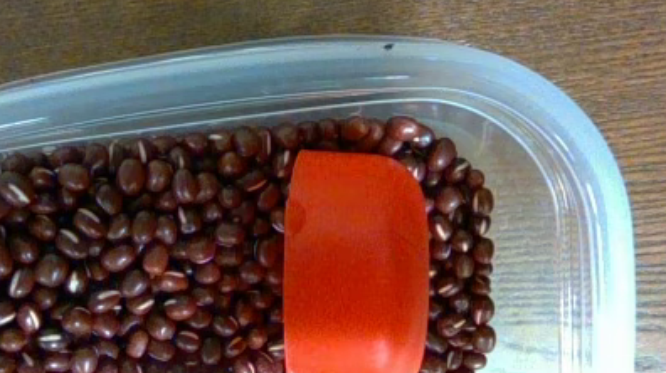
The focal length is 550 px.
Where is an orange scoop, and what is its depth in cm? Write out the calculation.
Pixel: (357, 239)
Edges: (285, 346), (422, 346)
Size in the image = 422 - 285 = 137 px
True size ~ 2.8 cm
Depth = focal length * true size / size in the image = 550 * 2.8 / 137 = 11.2 cm
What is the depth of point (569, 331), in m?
0.181
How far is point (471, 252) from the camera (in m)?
0.136
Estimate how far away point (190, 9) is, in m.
0.162
